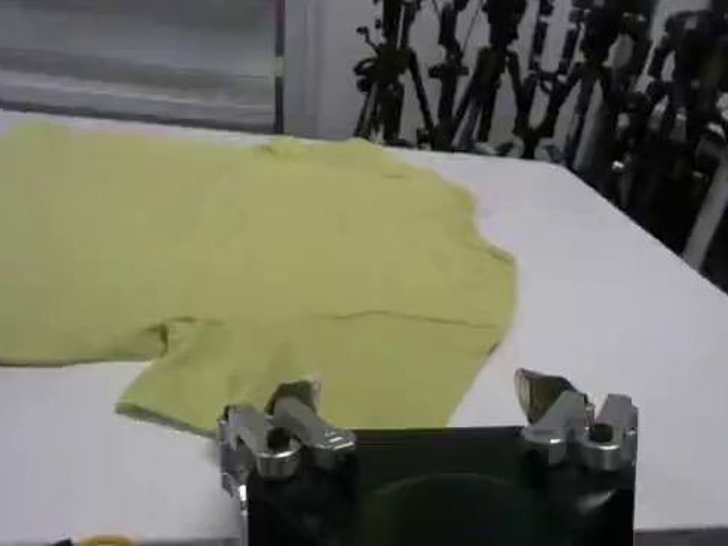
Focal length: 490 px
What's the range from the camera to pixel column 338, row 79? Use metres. 1.604 metres
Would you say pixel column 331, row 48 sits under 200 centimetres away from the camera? yes
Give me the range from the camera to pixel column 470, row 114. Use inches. 50.1 inches
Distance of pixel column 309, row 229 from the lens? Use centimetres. 43.4 centimetres
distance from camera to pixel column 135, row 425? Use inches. 9.1 inches
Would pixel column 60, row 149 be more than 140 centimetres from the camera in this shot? no
